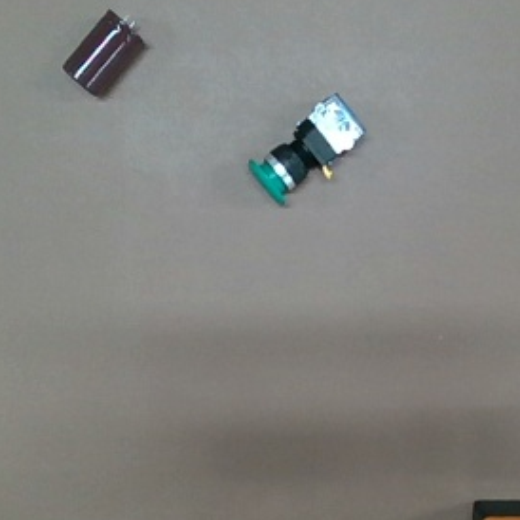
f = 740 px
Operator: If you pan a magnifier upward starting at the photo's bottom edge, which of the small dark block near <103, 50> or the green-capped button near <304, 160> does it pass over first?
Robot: the green-capped button
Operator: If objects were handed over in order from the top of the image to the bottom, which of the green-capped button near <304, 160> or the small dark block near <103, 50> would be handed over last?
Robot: the green-capped button
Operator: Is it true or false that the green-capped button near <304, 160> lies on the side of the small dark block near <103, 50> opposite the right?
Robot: false
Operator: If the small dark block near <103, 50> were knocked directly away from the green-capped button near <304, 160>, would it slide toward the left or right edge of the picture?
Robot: left
